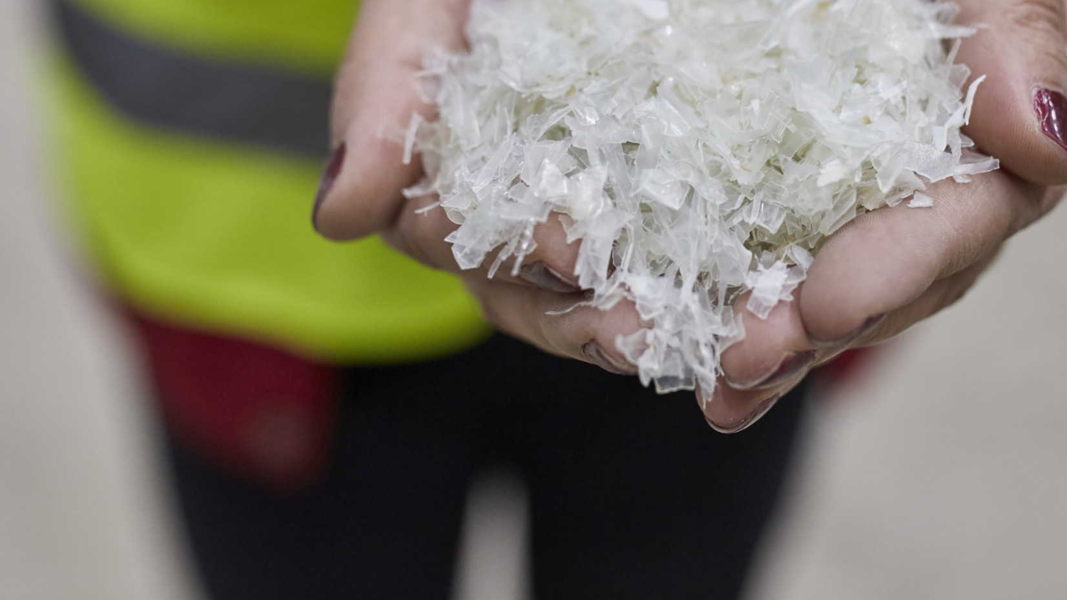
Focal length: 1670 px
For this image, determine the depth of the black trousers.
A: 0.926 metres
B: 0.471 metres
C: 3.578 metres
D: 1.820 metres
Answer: A
